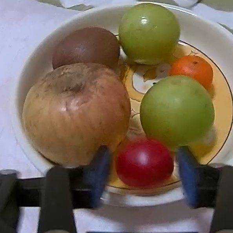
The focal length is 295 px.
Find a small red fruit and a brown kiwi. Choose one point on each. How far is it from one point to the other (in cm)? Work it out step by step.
Small red fruit: at (144, 162), depth ≈ 14.6 cm
Brown kiwi: at (84, 48), depth ≈ 23.4 cm
Offset across the image ≈ 8.3 cm
Depth offset = 23.4 - 14.6 = 8.8 cm
Total distance = sqrt(offset across the image^2 + depth offset^2) = sqrt(8.3^2 + 8.8^2) = 12.1 cm
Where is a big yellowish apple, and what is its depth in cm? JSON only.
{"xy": [75, 112], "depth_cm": 16.7}
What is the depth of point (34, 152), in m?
0.184
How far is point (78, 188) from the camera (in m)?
0.094
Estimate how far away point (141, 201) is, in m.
0.156
